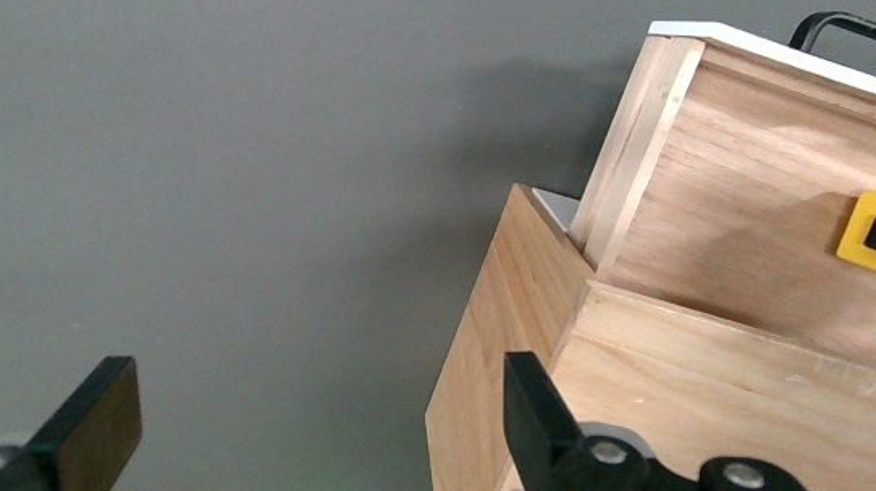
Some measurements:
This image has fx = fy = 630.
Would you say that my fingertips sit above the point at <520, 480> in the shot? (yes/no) Yes.
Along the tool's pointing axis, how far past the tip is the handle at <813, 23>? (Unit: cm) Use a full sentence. The gripper's remaining advance to be level with the handle at <813, 23> is 22.2 cm.
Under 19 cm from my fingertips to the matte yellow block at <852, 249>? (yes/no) no
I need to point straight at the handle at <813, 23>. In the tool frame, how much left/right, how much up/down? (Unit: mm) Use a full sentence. Aligning the claw with the handle at <813, 23> in the gripper's own frame takes 281 mm to the right and 125 mm up.
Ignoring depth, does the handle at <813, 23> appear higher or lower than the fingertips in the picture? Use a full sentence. The handle at <813, 23> is higher in the picture.
